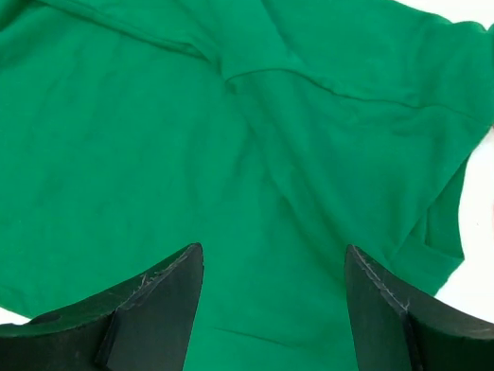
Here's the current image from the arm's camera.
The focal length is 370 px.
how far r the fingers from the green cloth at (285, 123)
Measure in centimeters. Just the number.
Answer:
13.8
